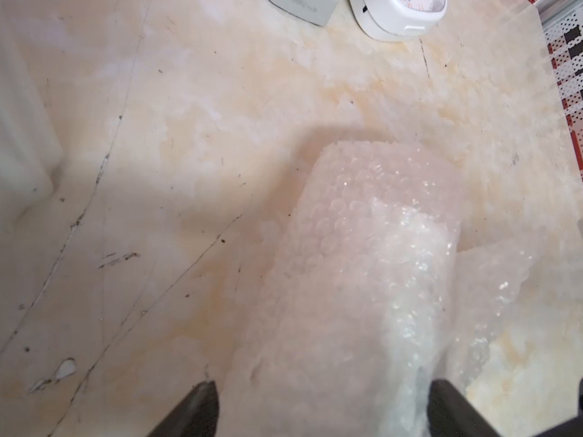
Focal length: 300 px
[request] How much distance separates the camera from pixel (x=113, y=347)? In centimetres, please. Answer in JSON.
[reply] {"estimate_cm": 13.9}
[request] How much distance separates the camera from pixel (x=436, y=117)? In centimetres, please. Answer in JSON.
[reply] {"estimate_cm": 28.8}
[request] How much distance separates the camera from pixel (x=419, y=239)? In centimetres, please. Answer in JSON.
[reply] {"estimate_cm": 13.7}
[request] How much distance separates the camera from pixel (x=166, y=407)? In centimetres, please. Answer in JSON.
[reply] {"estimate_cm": 14.2}
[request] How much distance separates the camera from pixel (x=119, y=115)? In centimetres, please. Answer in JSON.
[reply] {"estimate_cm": 16.3}
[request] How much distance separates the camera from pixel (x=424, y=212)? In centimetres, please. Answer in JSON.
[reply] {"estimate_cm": 14.5}
